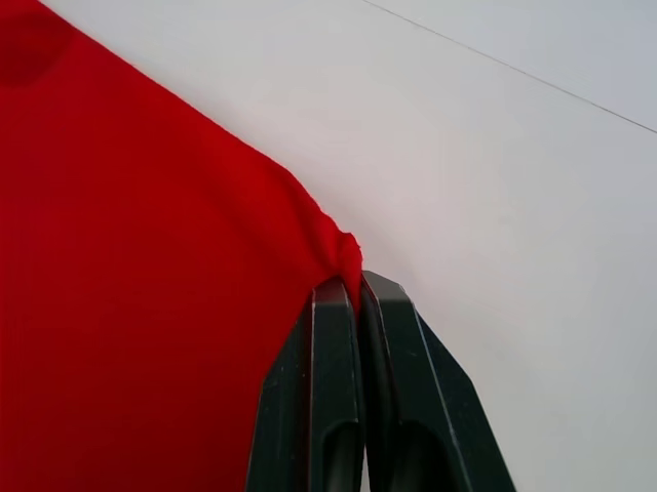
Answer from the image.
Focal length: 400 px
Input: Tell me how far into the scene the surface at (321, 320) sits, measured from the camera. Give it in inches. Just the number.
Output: 2.7
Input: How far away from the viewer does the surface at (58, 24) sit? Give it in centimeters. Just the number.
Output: 16.7
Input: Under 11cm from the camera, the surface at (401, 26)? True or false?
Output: false
